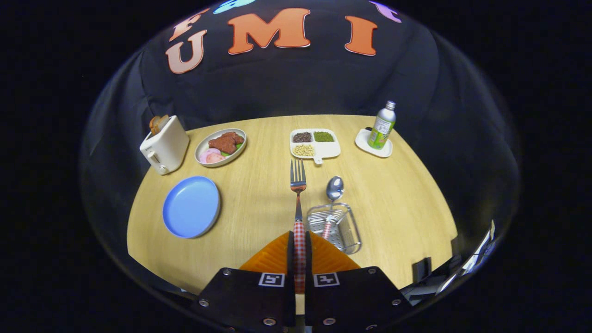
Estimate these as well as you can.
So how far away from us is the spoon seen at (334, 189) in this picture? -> ~30.6 centimeters
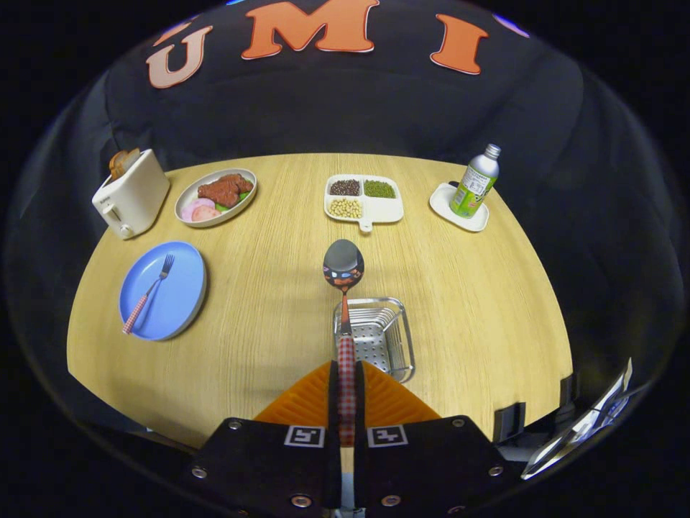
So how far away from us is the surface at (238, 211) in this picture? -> ~43.5 centimeters
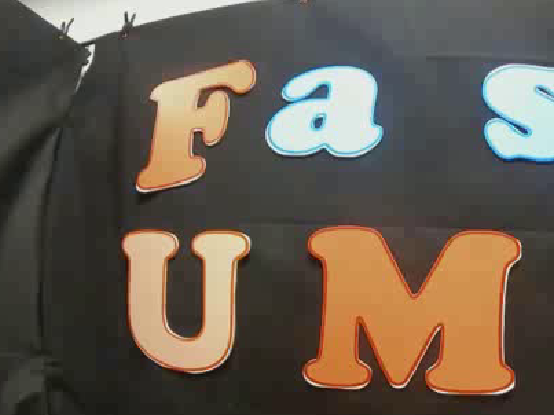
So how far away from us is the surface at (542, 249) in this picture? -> ~64.8 centimeters
